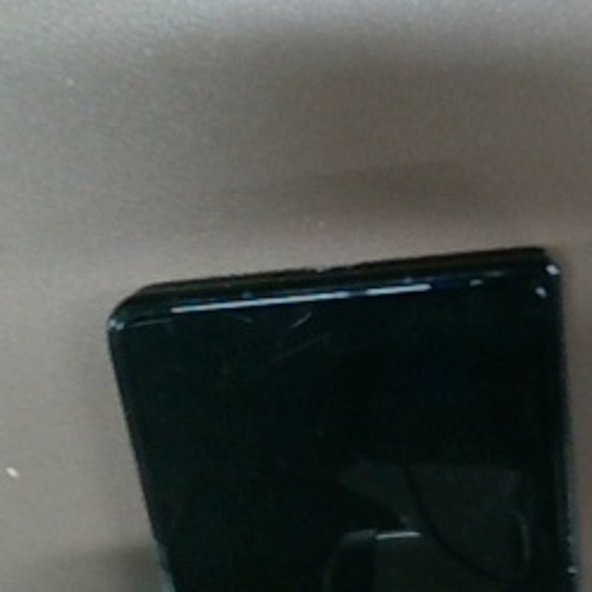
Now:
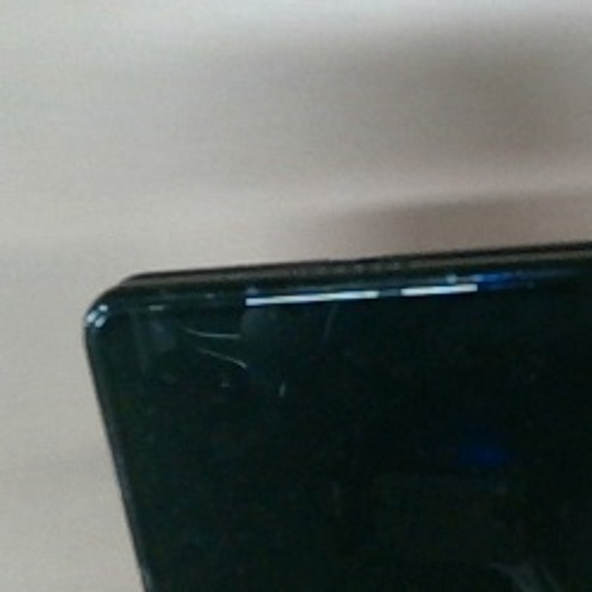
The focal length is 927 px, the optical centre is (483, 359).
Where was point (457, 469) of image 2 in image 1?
moved
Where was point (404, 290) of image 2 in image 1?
moved
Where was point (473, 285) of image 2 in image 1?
moved
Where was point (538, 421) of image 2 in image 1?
moved
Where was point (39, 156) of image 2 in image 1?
out of view
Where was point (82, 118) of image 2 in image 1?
out of view
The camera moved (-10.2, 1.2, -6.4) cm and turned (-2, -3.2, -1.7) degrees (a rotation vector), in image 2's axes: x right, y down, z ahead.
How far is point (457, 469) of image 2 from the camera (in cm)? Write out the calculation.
Same point in image 1: it moved, so can't triangulate
Depth by eye ≈ 12.0 cm
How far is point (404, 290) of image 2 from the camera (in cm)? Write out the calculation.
Same point in image 1: it moved, so can't triangulate
Depth by eye ≈ 11.3 cm
